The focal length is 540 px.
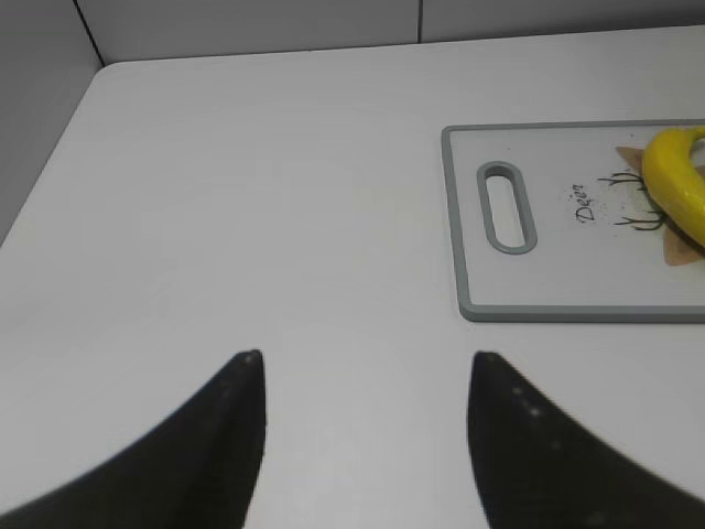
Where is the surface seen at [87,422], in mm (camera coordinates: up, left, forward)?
(-117, 180, 366)

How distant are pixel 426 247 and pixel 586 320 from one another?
0.132 metres

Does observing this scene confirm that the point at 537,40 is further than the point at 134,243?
Yes

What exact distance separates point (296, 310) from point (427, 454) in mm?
144

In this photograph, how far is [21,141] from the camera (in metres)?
0.514

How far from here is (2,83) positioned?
1.608ft

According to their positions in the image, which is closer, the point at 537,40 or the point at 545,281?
the point at 545,281

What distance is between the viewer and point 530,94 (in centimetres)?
58.0

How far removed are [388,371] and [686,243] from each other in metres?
0.260

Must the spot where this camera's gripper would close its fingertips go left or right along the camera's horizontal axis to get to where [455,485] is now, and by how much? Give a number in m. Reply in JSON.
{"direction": "right", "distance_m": 0.057}

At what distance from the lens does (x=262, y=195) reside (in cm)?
50.2

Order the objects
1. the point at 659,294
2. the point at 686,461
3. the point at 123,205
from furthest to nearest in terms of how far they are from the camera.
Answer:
the point at 123,205
the point at 659,294
the point at 686,461

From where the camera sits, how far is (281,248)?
458 millimetres

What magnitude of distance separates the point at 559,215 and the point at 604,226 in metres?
0.036

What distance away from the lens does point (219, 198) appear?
1.646 feet

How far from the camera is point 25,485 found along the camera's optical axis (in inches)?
13.41

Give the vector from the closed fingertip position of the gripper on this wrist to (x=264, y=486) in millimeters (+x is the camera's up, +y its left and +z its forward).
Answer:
(-113, 58, 212)

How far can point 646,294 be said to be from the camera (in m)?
0.401

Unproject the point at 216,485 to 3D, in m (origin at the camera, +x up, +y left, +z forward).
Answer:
(-0.037, 0.022, 0.086)

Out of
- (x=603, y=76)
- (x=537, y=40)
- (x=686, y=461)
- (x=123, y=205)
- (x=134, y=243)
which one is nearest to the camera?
(x=686, y=461)

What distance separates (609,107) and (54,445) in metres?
0.567

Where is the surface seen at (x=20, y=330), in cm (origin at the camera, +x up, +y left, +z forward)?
(-6.2, 25.8, 41.9)

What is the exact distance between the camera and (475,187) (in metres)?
0.486

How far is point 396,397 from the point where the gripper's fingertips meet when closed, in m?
0.255

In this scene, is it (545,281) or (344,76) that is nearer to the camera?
(545,281)

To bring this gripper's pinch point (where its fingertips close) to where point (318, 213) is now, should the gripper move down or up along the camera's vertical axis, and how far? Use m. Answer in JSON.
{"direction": "up", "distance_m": 0.064}

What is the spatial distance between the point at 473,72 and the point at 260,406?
0.571m
